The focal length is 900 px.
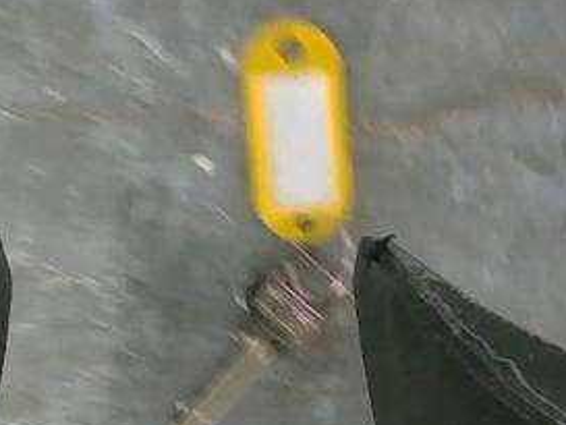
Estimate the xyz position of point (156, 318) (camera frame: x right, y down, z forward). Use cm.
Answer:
(-2.9, 2.4, 20.2)

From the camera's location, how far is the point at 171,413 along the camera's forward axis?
0.204m

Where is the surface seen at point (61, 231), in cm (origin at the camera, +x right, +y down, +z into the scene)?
(-5.0, 0.4, 19.8)

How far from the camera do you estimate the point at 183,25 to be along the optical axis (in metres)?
0.198

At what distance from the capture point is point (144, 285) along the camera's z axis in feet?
0.659

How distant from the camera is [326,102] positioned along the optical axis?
0.201 m

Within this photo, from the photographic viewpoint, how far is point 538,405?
3.27 inches

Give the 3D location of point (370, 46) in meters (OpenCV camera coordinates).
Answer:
(0.019, -0.038, 0.204)

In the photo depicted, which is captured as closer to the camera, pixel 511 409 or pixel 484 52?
pixel 511 409

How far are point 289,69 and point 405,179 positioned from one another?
0.036 metres

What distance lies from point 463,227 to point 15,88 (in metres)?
0.106

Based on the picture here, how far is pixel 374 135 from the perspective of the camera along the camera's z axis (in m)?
0.206

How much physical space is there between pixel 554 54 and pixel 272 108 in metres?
0.066

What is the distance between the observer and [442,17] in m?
0.206

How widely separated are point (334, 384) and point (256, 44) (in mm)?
79

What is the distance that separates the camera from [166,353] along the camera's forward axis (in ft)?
0.665

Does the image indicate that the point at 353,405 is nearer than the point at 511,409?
No

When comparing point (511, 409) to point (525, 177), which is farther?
point (525, 177)

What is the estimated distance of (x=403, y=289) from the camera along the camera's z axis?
0.119 metres

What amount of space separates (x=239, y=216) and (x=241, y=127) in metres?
0.020
